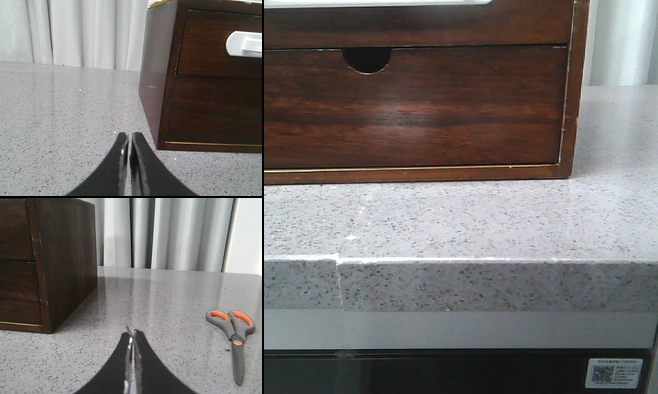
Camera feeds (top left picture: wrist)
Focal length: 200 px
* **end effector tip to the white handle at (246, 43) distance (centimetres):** 21.5
